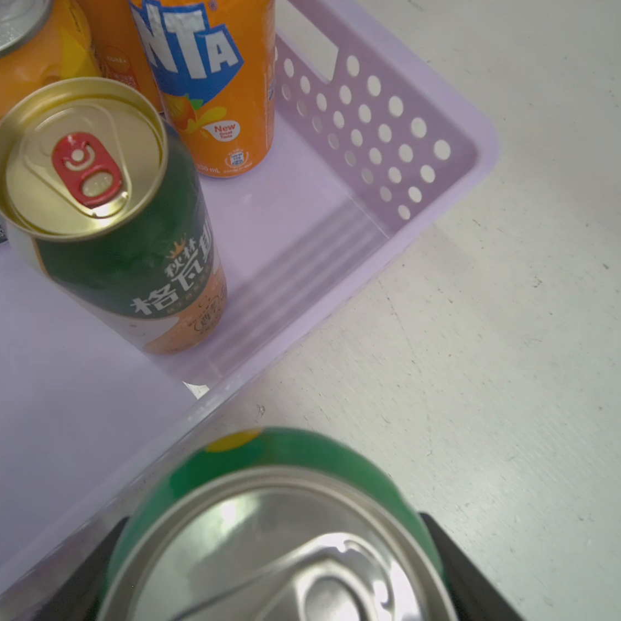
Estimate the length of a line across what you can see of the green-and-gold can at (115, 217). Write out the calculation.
True span ≈ 5.8 cm
Opposite edges: (43, 273), (191, 159)
Apparent span = √((191 - 43)² + (273 - 159)²) = 187 px
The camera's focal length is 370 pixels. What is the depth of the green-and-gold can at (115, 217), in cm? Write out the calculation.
Distance = focal length × true span / apparent span = 370 × 5.8 / 187 = 11.5 cm
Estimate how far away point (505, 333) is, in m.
0.216
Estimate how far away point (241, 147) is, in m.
0.212
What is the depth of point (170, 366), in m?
0.211
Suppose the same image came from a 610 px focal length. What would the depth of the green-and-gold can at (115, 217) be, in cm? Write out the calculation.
Distance = focal length × true span / apparent span = 610 × 5.8 / 187 = 18.9 cm
